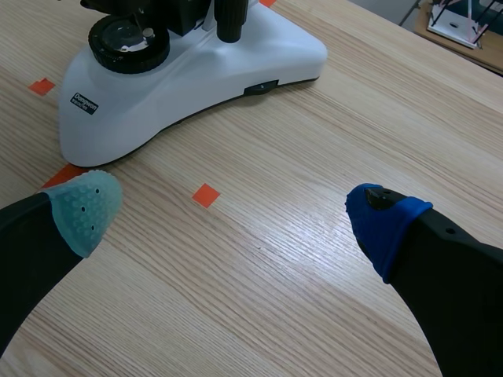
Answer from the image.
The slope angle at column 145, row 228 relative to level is 0°.
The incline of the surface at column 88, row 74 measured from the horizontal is 25°.
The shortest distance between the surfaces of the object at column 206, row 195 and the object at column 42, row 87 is 19 cm.
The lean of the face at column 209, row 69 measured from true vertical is 44°.
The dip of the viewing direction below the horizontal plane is 64°.
